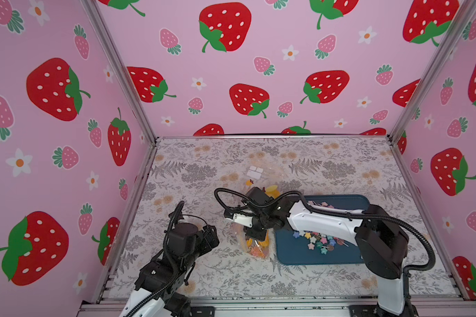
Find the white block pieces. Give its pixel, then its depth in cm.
(253, 171), 106.7 cm
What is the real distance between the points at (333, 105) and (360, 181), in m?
0.357
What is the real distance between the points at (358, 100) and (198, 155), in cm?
76.5
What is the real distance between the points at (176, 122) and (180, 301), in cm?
80.7
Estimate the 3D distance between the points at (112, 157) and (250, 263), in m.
0.642
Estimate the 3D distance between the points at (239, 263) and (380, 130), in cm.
93.0
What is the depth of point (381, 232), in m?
0.543
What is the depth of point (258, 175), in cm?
105.5
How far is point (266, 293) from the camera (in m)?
0.807
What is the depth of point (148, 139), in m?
1.242
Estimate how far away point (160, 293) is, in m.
0.516
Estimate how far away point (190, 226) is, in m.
0.642
